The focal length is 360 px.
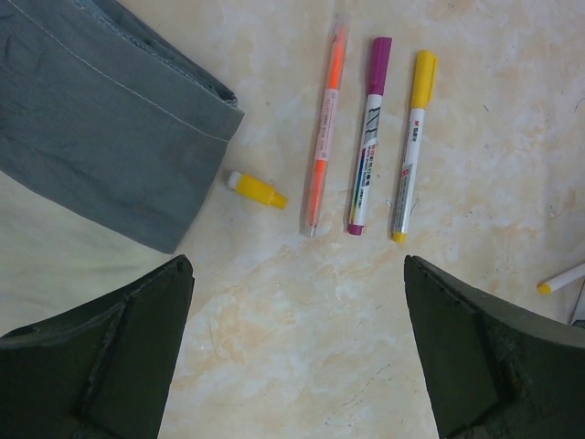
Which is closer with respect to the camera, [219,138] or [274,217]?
[219,138]

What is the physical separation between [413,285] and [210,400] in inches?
7.19

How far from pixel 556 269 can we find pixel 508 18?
224mm

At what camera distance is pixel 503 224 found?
0.305m

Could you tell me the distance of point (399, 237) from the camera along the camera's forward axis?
26.8 cm

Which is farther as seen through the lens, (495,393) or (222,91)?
(222,91)

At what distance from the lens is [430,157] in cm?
27.7

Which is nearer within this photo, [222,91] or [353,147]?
[222,91]

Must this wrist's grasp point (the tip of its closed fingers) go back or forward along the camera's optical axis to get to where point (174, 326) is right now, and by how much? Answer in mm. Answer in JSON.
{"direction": "back", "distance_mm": 25}

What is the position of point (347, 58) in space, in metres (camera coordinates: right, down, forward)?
(0.036, -0.114, 0.249)

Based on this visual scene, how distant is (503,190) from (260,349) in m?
0.237

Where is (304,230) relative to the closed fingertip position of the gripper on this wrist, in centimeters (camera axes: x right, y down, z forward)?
(0.4, -1.1, 10.5)

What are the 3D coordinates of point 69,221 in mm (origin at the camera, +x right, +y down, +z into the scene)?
(-123, 1, 190)

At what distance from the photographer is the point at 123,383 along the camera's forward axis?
0.296 ft

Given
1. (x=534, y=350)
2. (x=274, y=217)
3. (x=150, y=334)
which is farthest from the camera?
(x=274, y=217)

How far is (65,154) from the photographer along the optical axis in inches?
7.13

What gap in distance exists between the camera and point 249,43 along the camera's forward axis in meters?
0.230

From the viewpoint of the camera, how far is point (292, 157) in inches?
9.68

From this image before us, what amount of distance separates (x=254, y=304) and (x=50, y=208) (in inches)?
5.30

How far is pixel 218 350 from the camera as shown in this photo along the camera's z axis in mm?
245

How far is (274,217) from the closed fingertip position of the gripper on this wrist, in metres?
0.101

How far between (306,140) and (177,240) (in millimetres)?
108

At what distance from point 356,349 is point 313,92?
7.63 inches

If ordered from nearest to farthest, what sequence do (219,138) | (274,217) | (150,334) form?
(150,334) < (219,138) < (274,217)

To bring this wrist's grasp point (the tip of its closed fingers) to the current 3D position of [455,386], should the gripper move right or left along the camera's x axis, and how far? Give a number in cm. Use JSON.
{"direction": "right", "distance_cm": 4.3}

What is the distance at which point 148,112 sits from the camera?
0.595ft

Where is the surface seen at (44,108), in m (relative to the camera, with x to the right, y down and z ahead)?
(-0.124, -0.055, 0.173)
